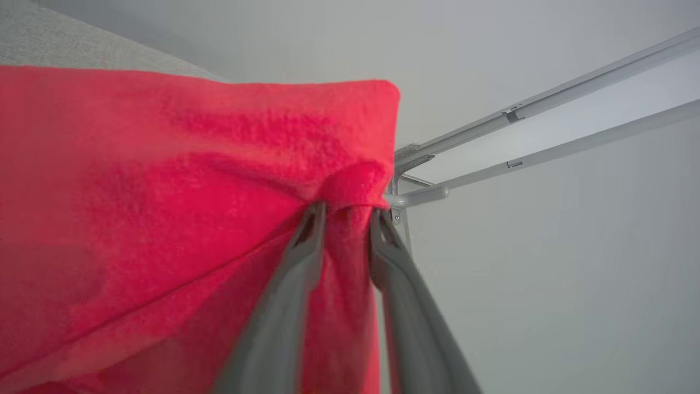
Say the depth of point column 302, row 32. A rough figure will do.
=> 45 cm
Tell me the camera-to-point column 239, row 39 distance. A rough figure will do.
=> 46 cm
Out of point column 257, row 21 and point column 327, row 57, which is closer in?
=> Point column 257, row 21
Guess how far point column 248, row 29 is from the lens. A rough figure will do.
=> 45 cm
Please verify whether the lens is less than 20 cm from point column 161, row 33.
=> No
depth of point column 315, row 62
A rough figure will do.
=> 51 cm
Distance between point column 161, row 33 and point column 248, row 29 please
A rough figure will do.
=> 14 cm
